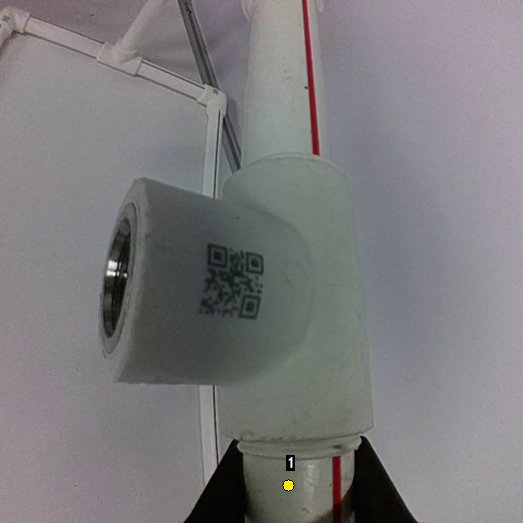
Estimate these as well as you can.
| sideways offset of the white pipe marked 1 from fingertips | left: 0.2 in |
